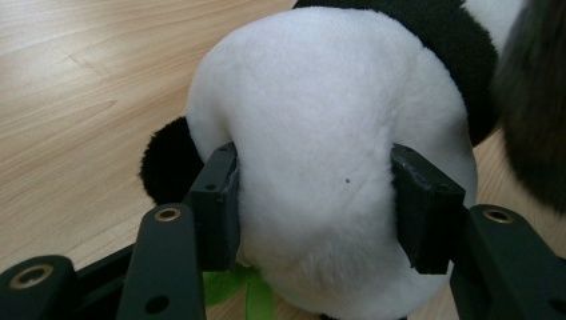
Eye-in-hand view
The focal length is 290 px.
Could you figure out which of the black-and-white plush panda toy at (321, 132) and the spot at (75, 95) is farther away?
Farther: the spot at (75, 95)
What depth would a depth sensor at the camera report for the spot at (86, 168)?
The depth is 156 millimeters.
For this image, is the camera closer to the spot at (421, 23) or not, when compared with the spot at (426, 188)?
no
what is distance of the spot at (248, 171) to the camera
Maybe 85 millimeters.
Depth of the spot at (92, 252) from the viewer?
Roughly 136 millimeters.
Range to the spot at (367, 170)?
I'd estimate 83 millimeters.
